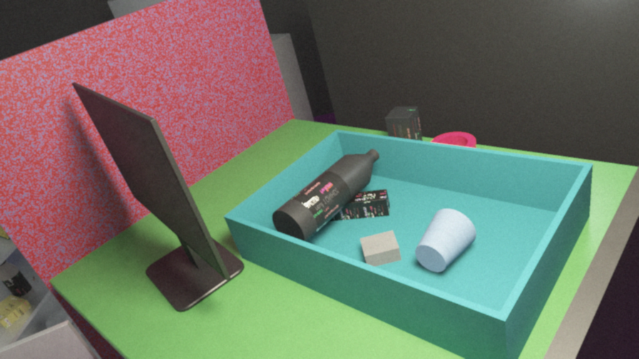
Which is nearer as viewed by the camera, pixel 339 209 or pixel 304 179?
pixel 339 209

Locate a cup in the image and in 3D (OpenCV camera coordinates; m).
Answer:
(445,239), at (0.224, 0.107, 0.812)

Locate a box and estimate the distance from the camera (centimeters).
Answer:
(404, 123), 119.0 centimeters

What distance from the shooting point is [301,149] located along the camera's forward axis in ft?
4.704

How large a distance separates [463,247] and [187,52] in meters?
0.945

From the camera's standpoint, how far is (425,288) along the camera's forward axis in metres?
0.668

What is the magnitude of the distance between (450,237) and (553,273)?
0.170m

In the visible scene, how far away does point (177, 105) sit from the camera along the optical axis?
4.360 feet

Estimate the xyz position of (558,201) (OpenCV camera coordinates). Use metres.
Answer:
(0.465, 0.044, 0.892)

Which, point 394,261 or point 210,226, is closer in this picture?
point 394,261

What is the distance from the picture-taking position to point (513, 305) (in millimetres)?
606

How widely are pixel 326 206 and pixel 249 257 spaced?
21.9cm

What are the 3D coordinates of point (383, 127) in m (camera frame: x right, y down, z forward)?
(0.241, -0.195, 1.725)

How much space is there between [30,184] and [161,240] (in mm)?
330

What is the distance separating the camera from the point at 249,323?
86.3 centimetres

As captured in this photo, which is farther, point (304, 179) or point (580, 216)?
point (304, 179)

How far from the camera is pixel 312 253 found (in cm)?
81.7

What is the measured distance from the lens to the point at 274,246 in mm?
899

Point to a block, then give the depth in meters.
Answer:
(381, 248), 0.896 meters

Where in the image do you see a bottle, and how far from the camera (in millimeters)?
(324,196), 940 millimeters

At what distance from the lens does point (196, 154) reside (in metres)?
1.404
